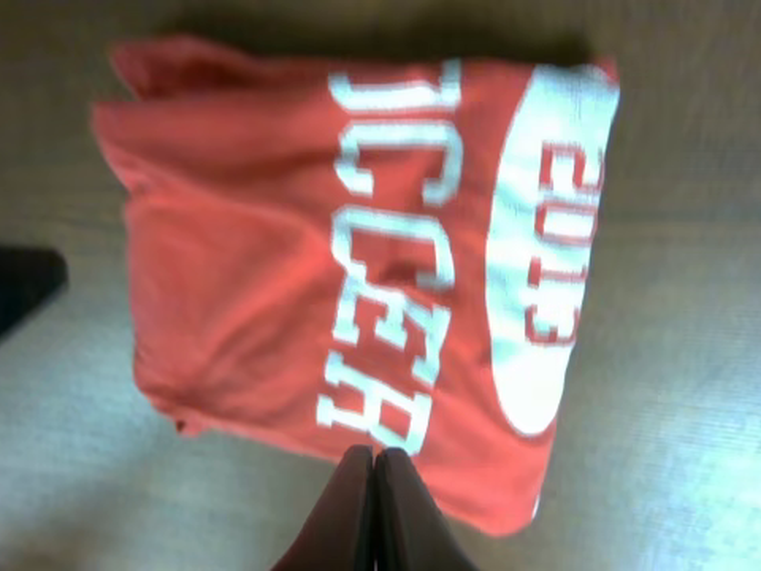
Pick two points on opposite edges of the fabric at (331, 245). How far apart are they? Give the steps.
Physical size ≈ 17.1 cm
Edges: (296, 451), (363, 62)
Apparent size = √((363 - 296)² + (451 - 62)²) = 395 px
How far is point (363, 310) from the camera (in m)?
0.210
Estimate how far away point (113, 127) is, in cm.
22.7
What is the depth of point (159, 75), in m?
0.235
